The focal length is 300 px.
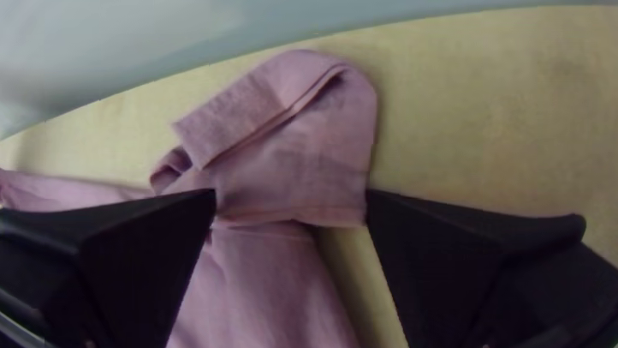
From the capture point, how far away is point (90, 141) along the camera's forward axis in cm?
19.8

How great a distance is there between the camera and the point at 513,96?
0.350ft

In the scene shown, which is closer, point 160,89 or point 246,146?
point 246,146

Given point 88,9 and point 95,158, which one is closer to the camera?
point 88,9

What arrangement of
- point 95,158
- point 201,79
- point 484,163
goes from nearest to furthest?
point 484,163 < point 201,79 < point 95,158

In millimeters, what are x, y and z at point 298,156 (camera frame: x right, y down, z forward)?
(-4, -7, 124)

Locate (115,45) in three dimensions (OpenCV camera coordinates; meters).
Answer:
(-0.157, -0.098, 0.183)

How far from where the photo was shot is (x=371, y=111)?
0.403 feet

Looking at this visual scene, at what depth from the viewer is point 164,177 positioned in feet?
0.47

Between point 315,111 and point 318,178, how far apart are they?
0.096 ft

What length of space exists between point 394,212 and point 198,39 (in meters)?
0.18

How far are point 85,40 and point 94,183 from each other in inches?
4.66

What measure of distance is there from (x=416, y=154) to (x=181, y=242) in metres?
0.10

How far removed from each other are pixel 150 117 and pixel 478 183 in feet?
0.64

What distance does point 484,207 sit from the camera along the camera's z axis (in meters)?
0.11

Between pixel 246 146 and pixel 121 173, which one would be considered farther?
pixel 121 173

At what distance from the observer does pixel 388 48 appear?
5.10 inches

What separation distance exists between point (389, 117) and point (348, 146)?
22mm

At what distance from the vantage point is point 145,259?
6.5cm

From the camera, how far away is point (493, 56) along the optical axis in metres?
0.11

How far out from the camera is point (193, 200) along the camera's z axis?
0.09m

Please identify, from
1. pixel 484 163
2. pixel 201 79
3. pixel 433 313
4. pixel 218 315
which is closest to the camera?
pixel 433 313

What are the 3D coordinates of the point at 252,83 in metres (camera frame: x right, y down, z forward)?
(-0.026, -0.042, 0.132)
